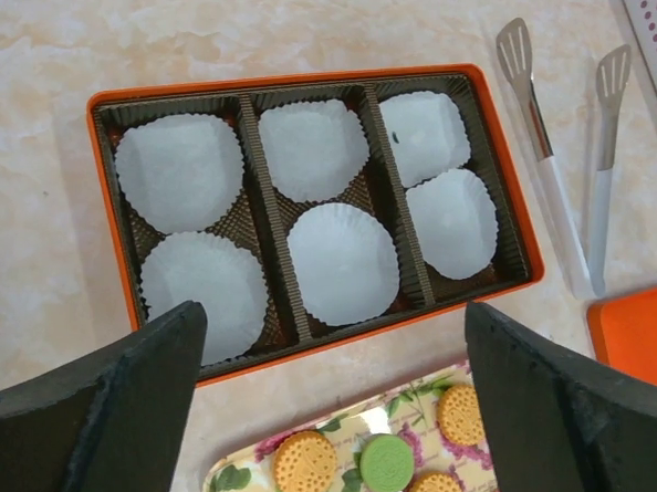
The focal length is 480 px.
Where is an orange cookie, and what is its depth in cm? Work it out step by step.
Location: (303, 459)
Opposite edges: (272, 465), (336, 465)
Size in the image = 336 − 272 = 64 px
Actual size ≈ 4.8 cm
Depth = focal length × actual size / size in the image = 480 × 4.8 / 64 = 36.0 cm
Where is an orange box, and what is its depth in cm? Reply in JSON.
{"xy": [460, 72], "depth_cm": 42.1}
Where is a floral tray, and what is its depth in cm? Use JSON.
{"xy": [398, 412], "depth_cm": 38.8}
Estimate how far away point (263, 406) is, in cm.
35.8
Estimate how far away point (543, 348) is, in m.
0.104
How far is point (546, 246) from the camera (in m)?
0.478
